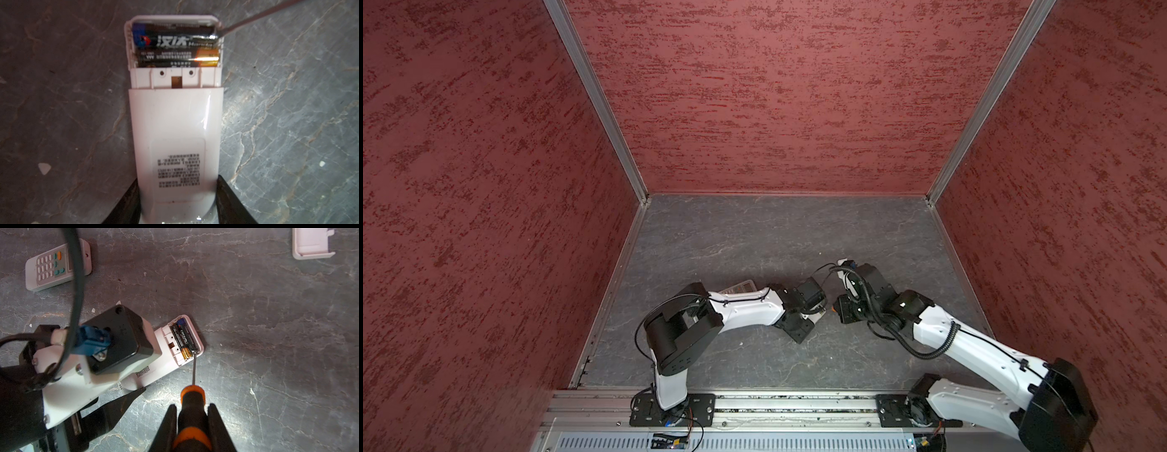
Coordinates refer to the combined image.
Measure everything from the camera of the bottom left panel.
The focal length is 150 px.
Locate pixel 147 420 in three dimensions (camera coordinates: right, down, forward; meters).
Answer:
(-0.044, 0.104, 0.222)

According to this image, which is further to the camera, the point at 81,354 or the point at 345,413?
the point at 345,413

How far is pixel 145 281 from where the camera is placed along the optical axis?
0.224m

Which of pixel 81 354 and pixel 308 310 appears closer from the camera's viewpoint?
pixel 81 354

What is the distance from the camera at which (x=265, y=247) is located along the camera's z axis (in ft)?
0.564

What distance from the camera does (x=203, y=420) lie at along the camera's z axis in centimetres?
7.8

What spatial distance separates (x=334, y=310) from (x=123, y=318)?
0.211m

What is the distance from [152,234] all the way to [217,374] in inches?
8.34

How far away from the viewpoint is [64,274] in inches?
9.92

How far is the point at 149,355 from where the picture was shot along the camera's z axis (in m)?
0.106

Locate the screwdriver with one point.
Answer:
(190, 395)

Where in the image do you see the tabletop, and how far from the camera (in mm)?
[279,336], 169 mm

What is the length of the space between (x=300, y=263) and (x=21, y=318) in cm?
46.8

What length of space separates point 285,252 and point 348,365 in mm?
134

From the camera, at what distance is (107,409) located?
5.76 inches

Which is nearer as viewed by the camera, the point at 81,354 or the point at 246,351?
the point at 81,354

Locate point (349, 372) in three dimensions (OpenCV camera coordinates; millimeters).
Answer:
(178, 32, 149)

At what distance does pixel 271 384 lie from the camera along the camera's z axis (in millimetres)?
172

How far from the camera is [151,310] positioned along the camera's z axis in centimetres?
22.0
